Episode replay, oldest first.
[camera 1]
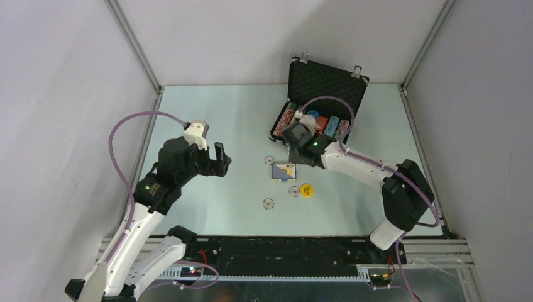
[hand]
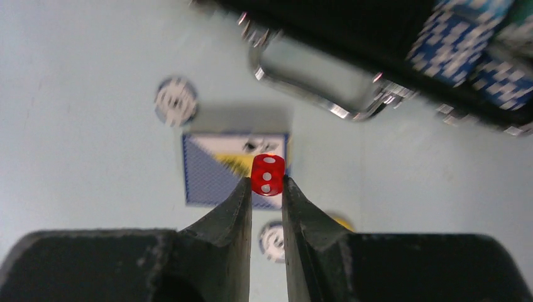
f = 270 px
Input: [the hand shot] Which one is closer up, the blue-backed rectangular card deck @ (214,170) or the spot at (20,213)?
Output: The blue-backed rectangular card deck @ (214,170).
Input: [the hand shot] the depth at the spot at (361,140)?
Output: ~22.9 centimetres.
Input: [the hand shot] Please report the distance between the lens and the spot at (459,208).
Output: ~23.0 centimetres.
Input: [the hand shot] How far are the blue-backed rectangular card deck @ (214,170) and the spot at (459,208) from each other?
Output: ~21.3 centimetres.
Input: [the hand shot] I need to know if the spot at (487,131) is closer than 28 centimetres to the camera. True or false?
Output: True.
